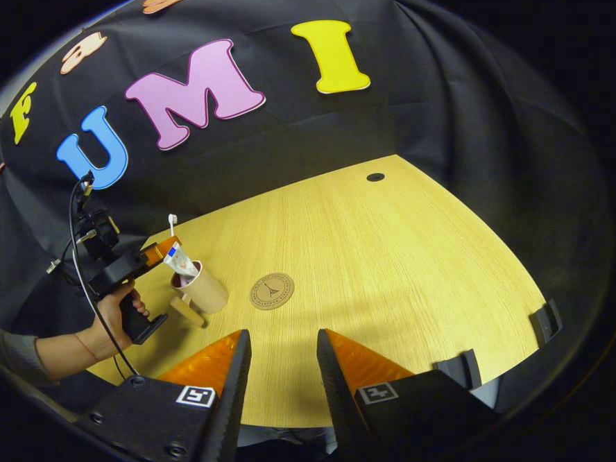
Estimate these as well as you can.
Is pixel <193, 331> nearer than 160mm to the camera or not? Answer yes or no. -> No
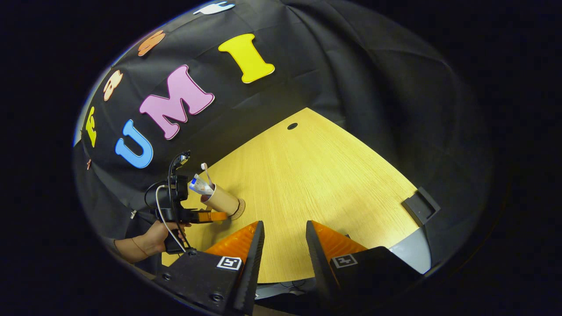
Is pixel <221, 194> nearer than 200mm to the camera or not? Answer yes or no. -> No
